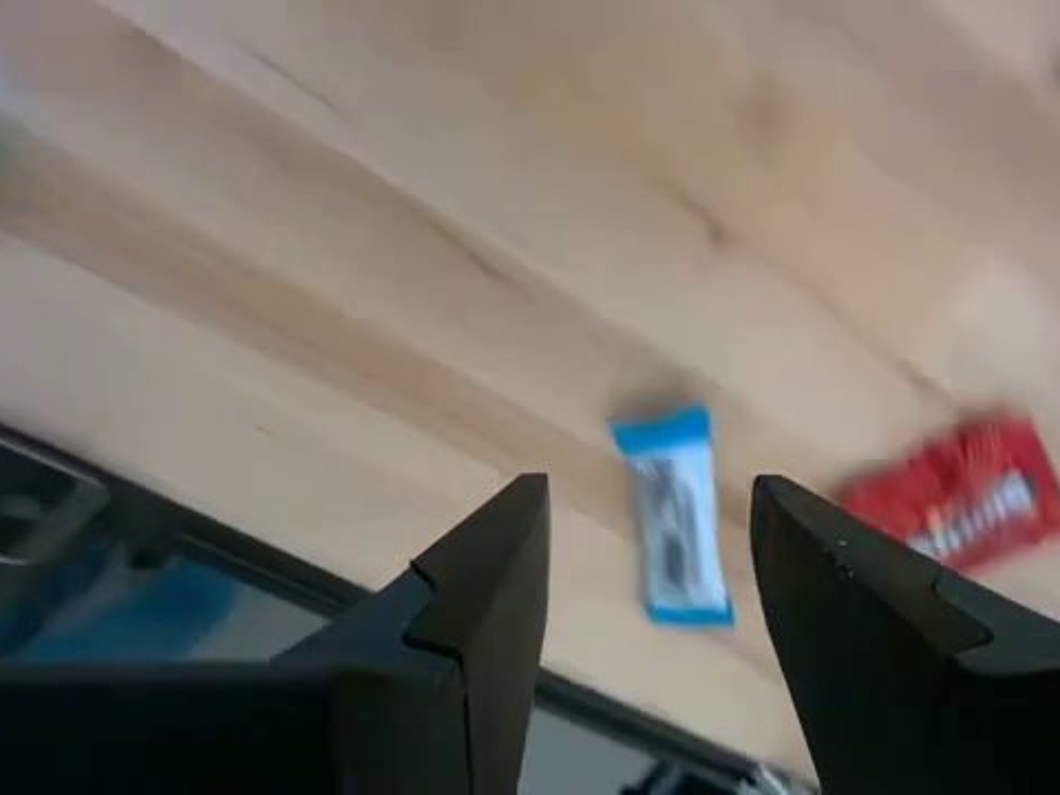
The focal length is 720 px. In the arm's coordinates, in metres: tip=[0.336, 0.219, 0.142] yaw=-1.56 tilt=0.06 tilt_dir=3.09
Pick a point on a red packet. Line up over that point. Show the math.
Red packet: at (966, 500)
Spot straight below the gripper: (635, 278)
Gap right in the image ~ 0.126 m
Gap up in the image ~ -0.084 m
Image right, in the arm's axes = (cos(yaw), sin(yaw)) = (cos(-1.56), sin(-1.56)) = (0.011, -1.000)
Image up, in the arm's axes = (-sin(yaw), cos(yaw)) = (1.000, 0.011)
Move = gap right * image right + gap up * image up = 0.126 * (0.011, -1.000) + (-0.084) * (1.000, 0.011) = (-0.083, -0.127) m
New position = tip + move = (0.336, 0.219) + (-0.083, -0.127) = (0.253, 0.092) m
Distance to move = sqrt((-0.083)**2 + (-0.127)**2) = 0.152 m
Lined up already (within 0.02 m)? 0.152 >= 0.02, so no
